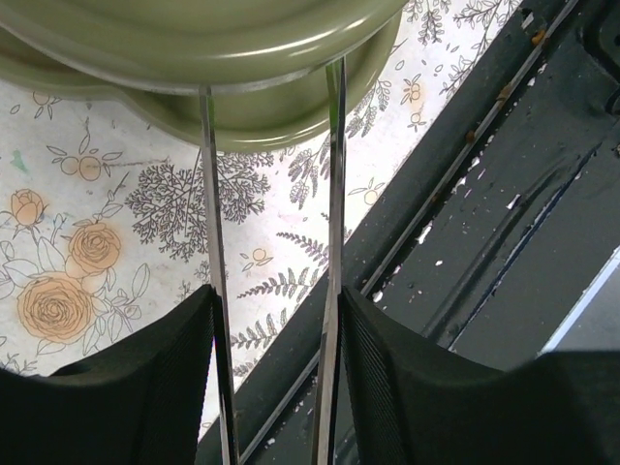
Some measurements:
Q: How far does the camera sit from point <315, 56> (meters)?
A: I'd say 0.098 m.
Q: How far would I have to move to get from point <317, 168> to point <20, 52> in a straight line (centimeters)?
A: That's roughly 15.6 cm.
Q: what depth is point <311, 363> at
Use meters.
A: I'd say 0.258 m.
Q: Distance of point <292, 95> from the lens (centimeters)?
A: Approximately 21.8 cm.
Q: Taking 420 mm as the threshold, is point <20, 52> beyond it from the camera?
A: no
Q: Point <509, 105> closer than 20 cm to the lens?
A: no
